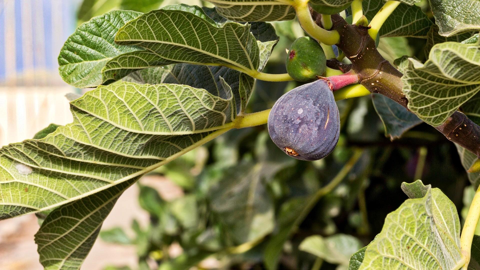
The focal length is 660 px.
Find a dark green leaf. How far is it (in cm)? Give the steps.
Position in the image: (394, 116)
Edges: (372, 95), (408, 129)
Span in pixels = √((408 - 372)² + (129 - 95)²) = 50 px
Actual span ≈ 4.4 cm
Depth = focal length · actual span / span in pixels = 660 · 4.4 / 50 = 58.1 cm
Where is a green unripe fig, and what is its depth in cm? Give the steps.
Position in the image: (306, 59)
Edges: (304, 81), (306, 36)
Span in pixels = √((306 - 304)² + (81 - 36)²) = 45 px
Actual span ≈ 2.9 cm
Depth = focal length · actual span / span in pixels = 660 · 2.9 / 45 = 42.5 cm
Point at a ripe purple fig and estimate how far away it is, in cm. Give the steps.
Position in the image: (305, 122)
Edges: (295, 157), (318, 79)
Span in pixels = √((318 - 295)² + (157 - 79)²) = 81 px
Actual span ≈ 4.9 cm
Depth = focal length · actual span / span in pixels = 660 · 4.9 / 81 = 39.9 cm
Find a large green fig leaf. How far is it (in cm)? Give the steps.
Position in the image: (183, 43)
Edges: (116, 43), (256, 42)
Span in pixels = √((256 - 116)² + (43 - 42)²) = 140 px
Actual span ≈ 9.0 cm
Depth = focal length · actual span / span in pixels = 660 · 9.0 / 140 = 42.4 cm
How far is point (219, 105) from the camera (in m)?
0.44
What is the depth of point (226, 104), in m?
0.43
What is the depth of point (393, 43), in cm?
66.7
